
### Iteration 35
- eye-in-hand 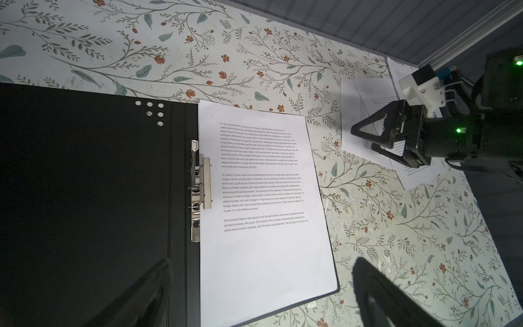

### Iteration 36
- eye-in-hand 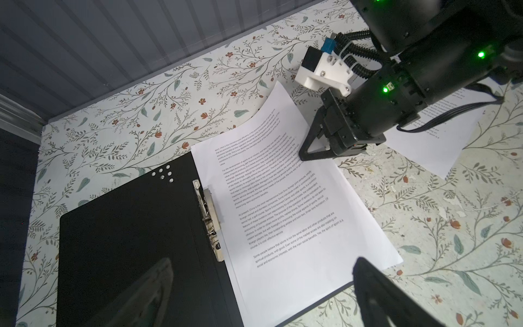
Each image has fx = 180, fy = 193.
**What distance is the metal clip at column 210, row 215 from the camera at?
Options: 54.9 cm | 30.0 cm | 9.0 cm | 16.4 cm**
30.0 cm

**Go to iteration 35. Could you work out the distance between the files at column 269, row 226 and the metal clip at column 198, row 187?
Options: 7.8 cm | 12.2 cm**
12.2 cm

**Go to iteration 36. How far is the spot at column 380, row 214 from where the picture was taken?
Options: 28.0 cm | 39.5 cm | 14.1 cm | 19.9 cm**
28.0 cm

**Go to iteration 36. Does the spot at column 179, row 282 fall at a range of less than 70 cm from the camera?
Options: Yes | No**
Yes

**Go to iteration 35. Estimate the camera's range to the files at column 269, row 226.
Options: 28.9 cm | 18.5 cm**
28.9 cm

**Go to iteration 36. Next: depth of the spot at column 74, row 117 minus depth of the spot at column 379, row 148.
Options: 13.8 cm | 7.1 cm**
13.8 cm

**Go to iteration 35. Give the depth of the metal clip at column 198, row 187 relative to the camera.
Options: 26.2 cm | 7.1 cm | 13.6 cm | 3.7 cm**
26.2 cm

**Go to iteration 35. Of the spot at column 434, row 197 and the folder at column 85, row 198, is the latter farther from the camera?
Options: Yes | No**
No

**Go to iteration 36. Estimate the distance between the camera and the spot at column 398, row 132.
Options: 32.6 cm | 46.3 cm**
32.6 cm

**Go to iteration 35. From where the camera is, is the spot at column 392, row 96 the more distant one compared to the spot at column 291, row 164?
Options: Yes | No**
Yes

